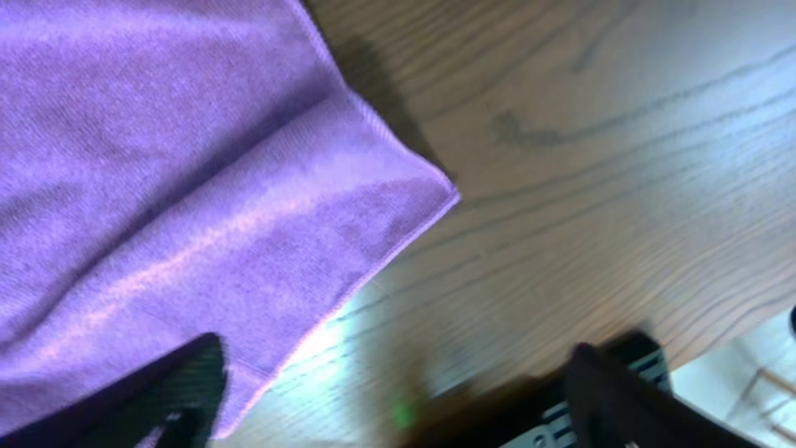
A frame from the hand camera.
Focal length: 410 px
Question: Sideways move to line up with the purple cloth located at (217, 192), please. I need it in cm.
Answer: 9.0cm to the left.

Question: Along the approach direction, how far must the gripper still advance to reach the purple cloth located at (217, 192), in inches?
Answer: 4.7in.

